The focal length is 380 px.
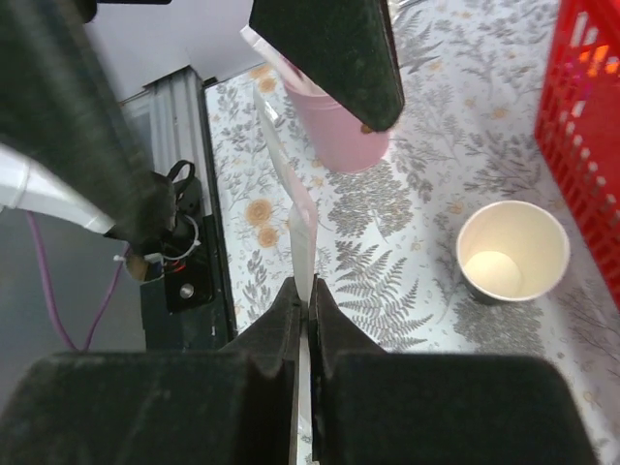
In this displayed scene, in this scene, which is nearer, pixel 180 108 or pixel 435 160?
pixel 435 160

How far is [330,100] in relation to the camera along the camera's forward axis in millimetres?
376

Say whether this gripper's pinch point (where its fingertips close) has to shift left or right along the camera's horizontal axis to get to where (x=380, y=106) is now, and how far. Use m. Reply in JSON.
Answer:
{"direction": "right", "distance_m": 0.025}

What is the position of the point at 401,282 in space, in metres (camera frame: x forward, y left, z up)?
(0.446, -0.107, -0.053)

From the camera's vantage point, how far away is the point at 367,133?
0.442 meters

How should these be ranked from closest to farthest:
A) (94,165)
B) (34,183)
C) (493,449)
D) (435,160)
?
(493,449), (94,165), (34,183), (435,160)

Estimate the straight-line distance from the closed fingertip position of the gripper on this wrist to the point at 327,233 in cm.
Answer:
34.4

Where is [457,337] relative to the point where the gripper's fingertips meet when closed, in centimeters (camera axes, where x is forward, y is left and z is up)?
(26.0, -16.1, -9.0)

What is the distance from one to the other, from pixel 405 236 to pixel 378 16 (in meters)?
0.363

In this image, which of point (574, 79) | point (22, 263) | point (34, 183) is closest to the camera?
point (574, 79)

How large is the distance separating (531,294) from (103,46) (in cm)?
67.3

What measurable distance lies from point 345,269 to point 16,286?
53.6cm

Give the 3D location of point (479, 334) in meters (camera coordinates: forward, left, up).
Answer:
(0.405, -0.181, -0.105)

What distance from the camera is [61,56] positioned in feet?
0.186

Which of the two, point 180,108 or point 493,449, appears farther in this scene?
point 180,108

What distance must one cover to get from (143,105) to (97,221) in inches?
14.10

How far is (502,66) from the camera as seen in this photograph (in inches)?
19.81

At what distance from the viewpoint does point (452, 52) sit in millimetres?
531

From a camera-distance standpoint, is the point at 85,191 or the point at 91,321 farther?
the point at 91,321

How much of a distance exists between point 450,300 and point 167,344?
1.188 ft

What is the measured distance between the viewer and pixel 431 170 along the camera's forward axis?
0.482m

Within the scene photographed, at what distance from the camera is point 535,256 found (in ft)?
1.167

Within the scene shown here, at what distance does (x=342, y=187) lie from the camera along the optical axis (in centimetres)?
50.8

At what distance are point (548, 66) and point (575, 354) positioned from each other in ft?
0.922

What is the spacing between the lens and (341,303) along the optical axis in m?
0.457

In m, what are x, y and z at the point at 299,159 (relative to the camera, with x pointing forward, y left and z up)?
(0.541, 0.015, 0.110)

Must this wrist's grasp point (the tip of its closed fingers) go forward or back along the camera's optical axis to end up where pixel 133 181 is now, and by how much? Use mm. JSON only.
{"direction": "back", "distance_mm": 86}
